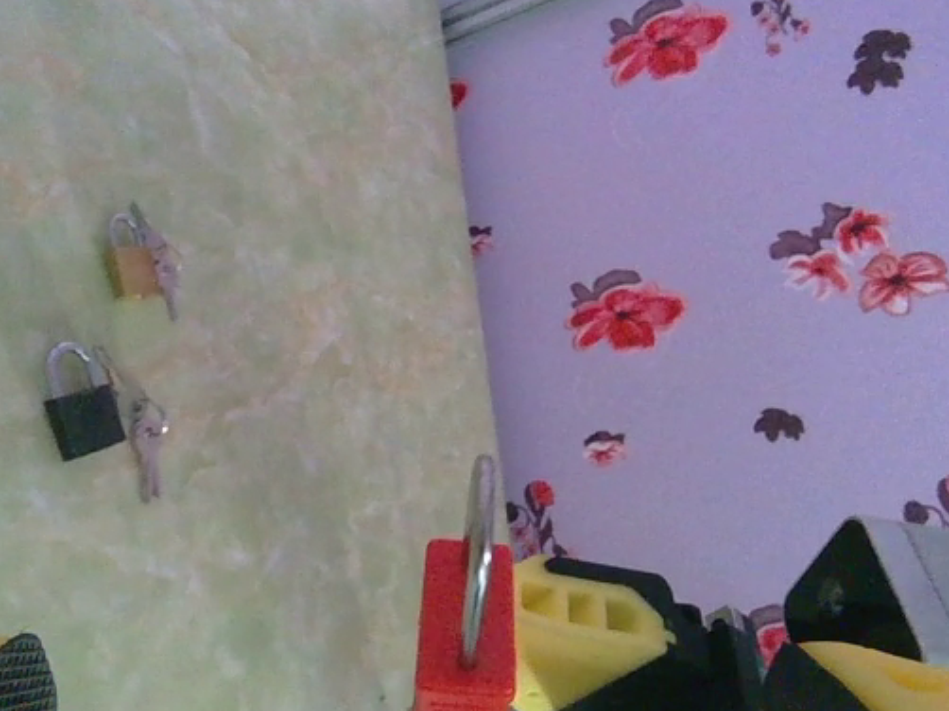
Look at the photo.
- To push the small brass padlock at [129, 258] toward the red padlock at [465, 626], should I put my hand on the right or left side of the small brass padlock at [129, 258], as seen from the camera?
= left
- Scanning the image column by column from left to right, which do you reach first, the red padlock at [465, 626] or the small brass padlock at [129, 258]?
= the small brass padlock
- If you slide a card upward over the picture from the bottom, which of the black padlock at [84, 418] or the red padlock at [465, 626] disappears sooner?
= the red padlock
